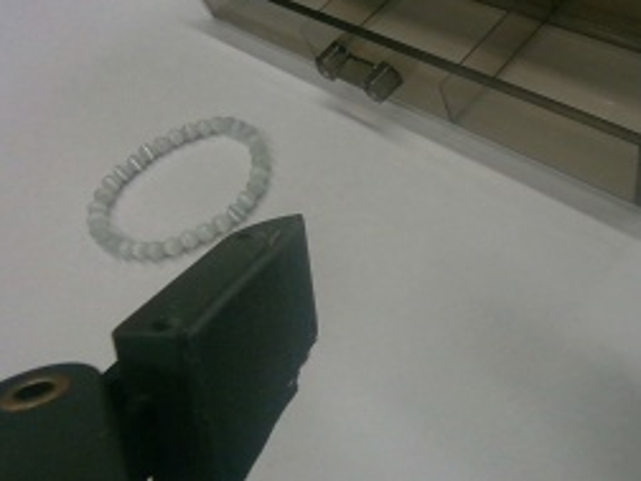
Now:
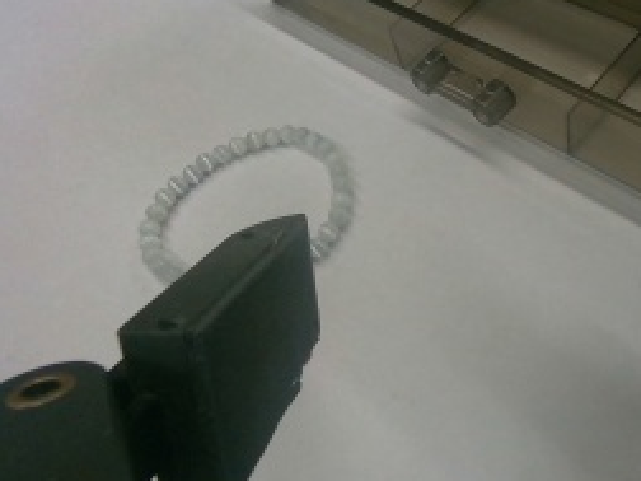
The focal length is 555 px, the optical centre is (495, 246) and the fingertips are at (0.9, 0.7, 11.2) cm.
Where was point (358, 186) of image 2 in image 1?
[275, 162]
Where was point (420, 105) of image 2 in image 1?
[330, 92]
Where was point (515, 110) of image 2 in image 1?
[401, 87]
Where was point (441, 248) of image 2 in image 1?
[340, 206]
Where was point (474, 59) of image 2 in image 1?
[369, 48]
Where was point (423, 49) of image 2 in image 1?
[326, 43]
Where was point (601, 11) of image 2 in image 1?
[491, 3]
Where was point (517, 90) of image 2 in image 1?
[402, 70]
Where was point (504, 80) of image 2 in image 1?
[390, 62]
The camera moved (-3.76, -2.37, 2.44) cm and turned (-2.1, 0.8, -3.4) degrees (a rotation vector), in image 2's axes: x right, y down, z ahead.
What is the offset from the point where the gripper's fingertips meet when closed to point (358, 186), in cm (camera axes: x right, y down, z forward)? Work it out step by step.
Same point in image 1: (275, 162)
Lens distortion: small
Corrected for the turn = (275, 162) rotated by (2.1, -0.8, 3.4) degrees = (271, 127)
Parallax in x = 271 - 358 = -87 px
Pixels from centre = 271 - 495 = -224 px
Depth = (focal length × move right - pixels from centre × move ahead) / parallax = (555 × (-3.76) - (-224) × 2.44) / (-87) = (-2086.8 - (-546.56)) / (-87) = -1540.24 / (-87) = 17.7 cm
Right of the camera = (x - centre x) × depth / focal length = (358 - 495) × 17.7 / 555 = -4.4 cm
Down from the camera = (y - centre y) × depth / focal length = (186 - 246) × 17.7 / 555 = -1.9 cm
From the fingertips = (right, down, depth) - fingertips = (-4.4, -1.9, 17.7) - (0.9, 0.7, 11.2) = (-5.3, -2.6, 6.5) cm
Between the fingers? no
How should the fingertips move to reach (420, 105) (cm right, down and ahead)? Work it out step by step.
Same point in image 1: (330, 92)
Lens distortion: small
Corrected for the turn = (330, 92) rotated by (2.1, -0.8, 3.4) degrees = (330, 59)
Parallax in x = 330 - 420 = -90 px
Pixels from centre = 330 - 495 = -165 px
Depth = (focal length × move right - pixels from centre × move ahead) / parallax = (555 × (-3.76) - (-165) × 2.44) / (-90) = (-2086.8 - (-402.6)) / (-90) = -1684.2 / (-90) = 18.7 cm
Right of the camera = (x - centre x) × depth / focal length = (420 - 495) × 18.7 / 555 = -2.5 cm
Down from the camera = (y - centre y) × depth / focal length = (105 - 246) × 18.7 / 555 = -4.8 cm
From the fingertips = (right, down, depth) - fingertips = (-2.5, -4.8, 18.7) - (0.9, 0.7, 11.2) = (-3.4, -5.5, 7.5) cm
Between the fingers? no
